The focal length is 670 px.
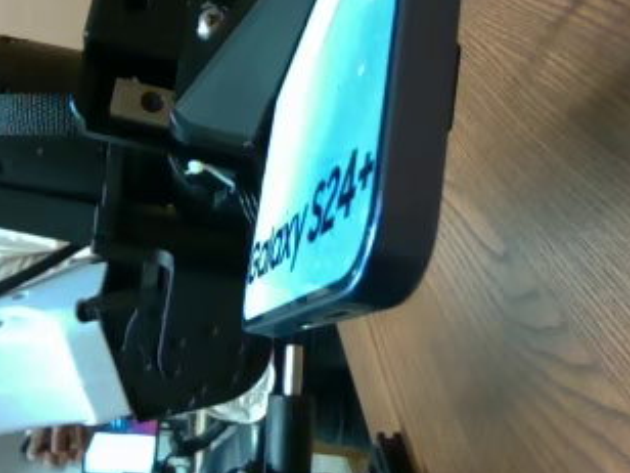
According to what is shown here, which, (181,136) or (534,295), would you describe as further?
(534,295)

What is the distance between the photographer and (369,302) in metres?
0.073

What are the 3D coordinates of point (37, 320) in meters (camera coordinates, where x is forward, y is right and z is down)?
(0.261, -0.111, 0.034)

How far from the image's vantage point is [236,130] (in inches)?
6.20

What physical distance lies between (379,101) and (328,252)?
0.065 ft

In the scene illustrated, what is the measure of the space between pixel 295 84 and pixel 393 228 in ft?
0.218

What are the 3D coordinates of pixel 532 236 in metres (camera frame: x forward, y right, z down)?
(0.355, 0.116, 0.000)

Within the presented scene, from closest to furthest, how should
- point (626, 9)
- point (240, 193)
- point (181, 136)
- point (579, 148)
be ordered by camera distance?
1. point (181, 136)
2. point (240, 193)
3. point (626, 9)
4. point (579, 148)

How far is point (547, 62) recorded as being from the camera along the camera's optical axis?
1.170 feet

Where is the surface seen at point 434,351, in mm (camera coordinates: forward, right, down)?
(467, 84, 81)

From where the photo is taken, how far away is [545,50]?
0.360 meters

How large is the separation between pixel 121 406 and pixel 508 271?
22.4 centimetres

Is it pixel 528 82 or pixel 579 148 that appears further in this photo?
pixel 528 82

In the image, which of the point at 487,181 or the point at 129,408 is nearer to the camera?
the point at 129,408

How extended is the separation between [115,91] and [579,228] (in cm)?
23.0

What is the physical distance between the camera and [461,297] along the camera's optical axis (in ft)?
1.424

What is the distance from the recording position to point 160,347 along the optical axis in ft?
0.858

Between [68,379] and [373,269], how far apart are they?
9.10 inches

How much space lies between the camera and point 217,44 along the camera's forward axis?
142mm

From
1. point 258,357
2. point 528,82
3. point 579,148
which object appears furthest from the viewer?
point 528,82

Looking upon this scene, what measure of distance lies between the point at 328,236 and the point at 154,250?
18.4 cm

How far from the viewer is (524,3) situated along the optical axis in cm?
38.4

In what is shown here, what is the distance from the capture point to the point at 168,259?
25.5 centimetres
